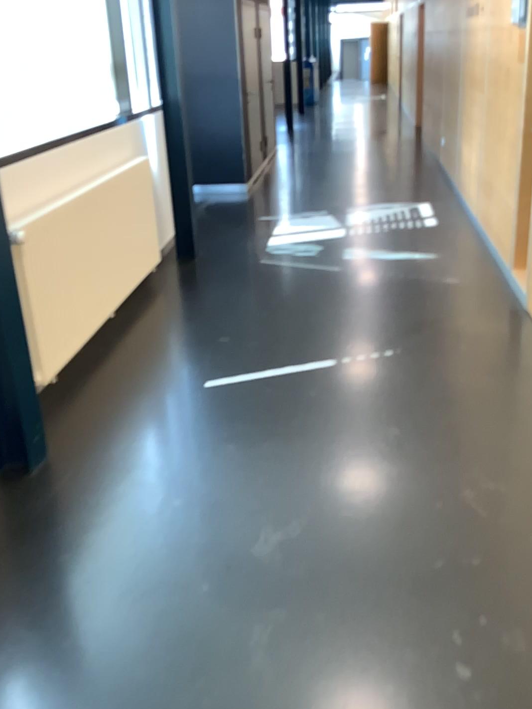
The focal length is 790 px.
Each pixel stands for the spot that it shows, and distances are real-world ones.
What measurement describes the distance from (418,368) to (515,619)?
182 cm

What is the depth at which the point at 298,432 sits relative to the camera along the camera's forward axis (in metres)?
3.35

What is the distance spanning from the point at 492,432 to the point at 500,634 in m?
1.22

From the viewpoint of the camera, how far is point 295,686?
2.03 m

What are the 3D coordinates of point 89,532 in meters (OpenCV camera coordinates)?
(-0.61, 0.61, 2.72)

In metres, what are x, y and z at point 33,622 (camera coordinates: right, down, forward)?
(-0.67, 0.78, 2.31)

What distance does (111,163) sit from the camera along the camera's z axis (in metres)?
4.93

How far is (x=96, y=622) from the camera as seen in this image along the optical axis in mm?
2294

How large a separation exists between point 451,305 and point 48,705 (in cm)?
340

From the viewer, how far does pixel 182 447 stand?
328 centimetres

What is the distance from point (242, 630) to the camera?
223cm

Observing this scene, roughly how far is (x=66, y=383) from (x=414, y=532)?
6.67 feet

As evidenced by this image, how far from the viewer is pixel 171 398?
12.3 feet

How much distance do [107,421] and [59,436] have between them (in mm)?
230

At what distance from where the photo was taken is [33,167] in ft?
12.8

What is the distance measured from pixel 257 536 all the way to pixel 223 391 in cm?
122

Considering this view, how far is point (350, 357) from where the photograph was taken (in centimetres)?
408

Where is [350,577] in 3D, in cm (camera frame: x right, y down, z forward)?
(26, 69, 242)
